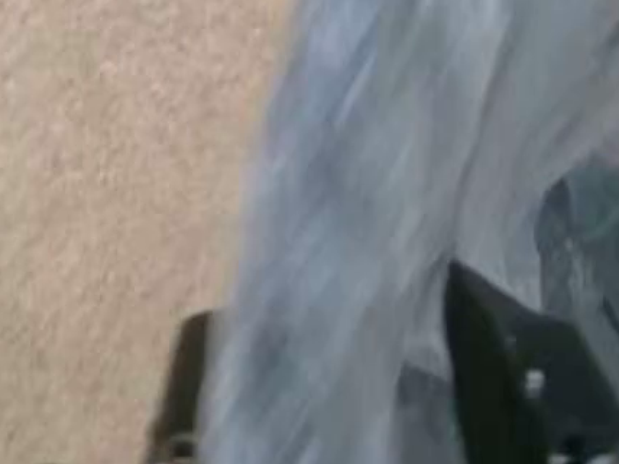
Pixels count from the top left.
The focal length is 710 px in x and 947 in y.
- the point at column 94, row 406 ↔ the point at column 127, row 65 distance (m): 0.12
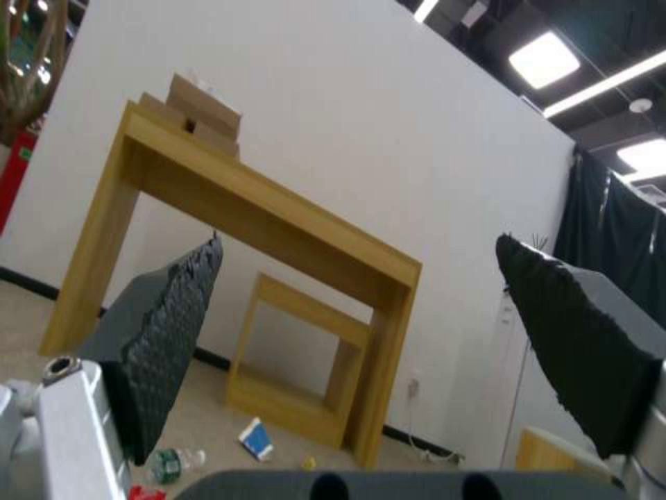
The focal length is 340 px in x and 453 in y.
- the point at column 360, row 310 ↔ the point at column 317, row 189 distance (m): 0.66
